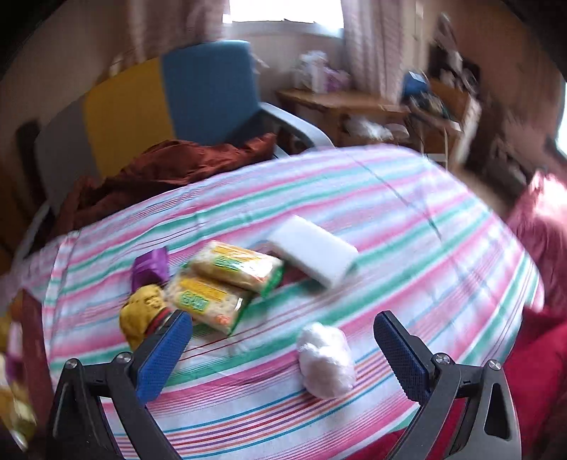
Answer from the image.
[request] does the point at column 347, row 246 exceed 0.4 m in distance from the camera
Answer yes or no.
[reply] no
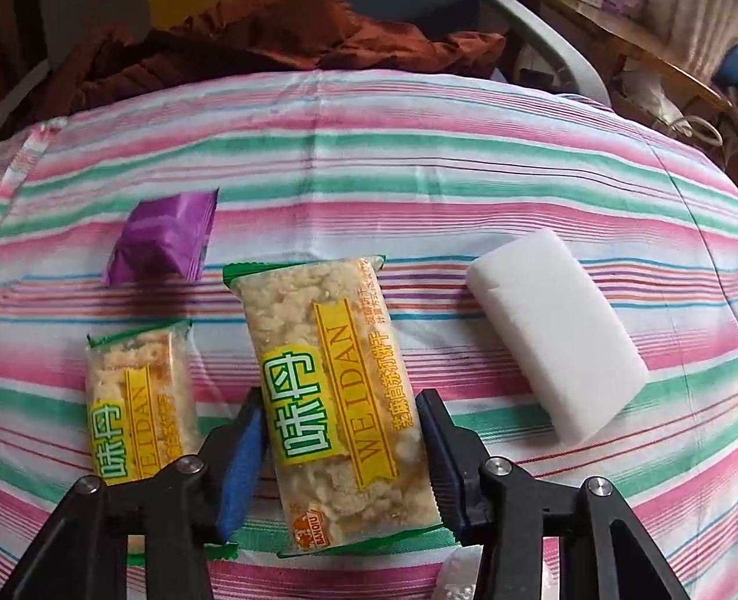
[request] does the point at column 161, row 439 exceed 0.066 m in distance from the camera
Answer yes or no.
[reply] yes
